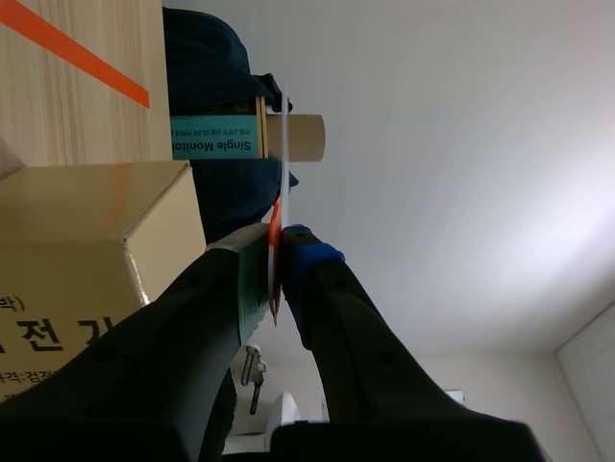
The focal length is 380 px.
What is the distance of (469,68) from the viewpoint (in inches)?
39.95

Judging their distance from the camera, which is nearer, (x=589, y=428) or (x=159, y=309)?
(x=159, y=309)

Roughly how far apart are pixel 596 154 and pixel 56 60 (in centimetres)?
149.7

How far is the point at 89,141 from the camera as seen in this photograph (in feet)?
1.02

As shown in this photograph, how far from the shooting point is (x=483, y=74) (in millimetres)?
1028

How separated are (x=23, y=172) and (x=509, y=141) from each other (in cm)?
128.2

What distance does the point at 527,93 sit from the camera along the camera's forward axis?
1074 mm

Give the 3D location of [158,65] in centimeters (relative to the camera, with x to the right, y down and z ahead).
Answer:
(-19.3, -20.1, 46.1)

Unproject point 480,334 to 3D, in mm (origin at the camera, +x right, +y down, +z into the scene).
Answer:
(1008, 638, 2250)

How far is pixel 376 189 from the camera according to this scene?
4.392 feet

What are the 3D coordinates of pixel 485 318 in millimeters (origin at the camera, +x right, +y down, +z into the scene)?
(963, 501, 2090)

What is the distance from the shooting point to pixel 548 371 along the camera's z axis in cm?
247.9

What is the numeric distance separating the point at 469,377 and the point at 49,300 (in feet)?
8.90

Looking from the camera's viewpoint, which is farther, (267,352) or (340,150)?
(267,352)

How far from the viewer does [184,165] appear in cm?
23.1

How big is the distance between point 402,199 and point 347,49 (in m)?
0.60

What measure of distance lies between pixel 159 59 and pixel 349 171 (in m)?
0.87

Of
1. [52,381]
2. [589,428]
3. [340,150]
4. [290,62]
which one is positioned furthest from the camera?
[589,428]

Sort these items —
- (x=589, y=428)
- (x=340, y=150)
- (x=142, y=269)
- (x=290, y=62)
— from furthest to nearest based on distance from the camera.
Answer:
1. (x=589, y=428)
2. (x=340, y=150)
3. (x=290, y=62)
4. (x=142, y=269)

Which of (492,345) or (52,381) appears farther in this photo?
(492,345)

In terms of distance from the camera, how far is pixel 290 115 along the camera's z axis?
632mm

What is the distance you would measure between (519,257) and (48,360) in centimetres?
181.7

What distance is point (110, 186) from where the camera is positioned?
0.20 m
